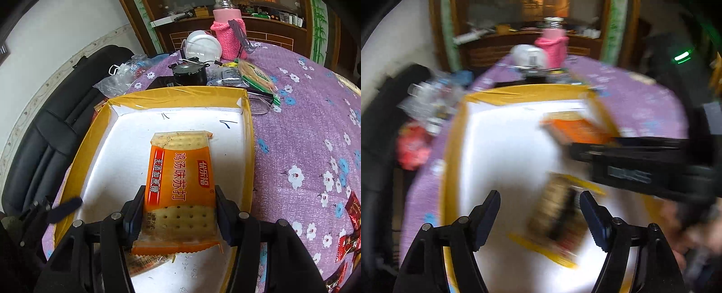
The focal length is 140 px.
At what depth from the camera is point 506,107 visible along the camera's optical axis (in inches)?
9.20

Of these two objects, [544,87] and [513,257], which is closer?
[513,257]

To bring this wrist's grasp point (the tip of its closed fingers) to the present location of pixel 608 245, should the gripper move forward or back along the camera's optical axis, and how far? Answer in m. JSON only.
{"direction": "back", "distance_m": 0.072}

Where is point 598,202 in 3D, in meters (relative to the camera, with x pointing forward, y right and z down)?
(0.154, 0.073, 0.059)

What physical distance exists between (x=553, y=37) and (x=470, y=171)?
408 mm

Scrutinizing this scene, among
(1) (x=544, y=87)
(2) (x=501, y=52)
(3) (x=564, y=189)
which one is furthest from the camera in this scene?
(2) (x=501, y=52)

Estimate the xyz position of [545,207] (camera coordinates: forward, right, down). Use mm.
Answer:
(150, 7, 59)

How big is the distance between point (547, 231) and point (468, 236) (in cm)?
9.5

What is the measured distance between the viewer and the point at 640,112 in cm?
28.1

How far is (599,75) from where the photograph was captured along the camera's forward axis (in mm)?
371

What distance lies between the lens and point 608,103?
0.932 ft

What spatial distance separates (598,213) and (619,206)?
9.9cm

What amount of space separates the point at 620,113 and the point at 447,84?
1016 millimetres

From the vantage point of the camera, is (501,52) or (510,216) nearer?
(510,216)

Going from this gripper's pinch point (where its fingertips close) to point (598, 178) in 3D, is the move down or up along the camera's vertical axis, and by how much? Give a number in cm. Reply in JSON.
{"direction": "up", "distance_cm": 1.9}

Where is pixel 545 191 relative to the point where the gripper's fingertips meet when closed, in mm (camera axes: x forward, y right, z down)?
(30, 7, 8)

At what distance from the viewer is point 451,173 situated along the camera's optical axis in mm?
138

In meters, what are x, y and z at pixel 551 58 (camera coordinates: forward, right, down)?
(0.340, 0.036, -0.292)

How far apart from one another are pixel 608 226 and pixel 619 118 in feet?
0.844

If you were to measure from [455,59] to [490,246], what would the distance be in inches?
63.37

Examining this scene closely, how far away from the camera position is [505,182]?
6.46 inches

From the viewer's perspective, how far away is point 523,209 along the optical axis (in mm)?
148

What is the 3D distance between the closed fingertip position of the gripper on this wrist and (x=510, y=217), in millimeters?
48

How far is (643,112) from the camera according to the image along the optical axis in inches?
11.10

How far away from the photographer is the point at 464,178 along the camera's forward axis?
16.1 centimetres

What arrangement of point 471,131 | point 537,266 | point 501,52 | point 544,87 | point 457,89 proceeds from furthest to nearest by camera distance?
point 501,52 → point 457,89 → point 544,87 → point 471,131 → point 537,266

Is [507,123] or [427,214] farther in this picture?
[507,123]
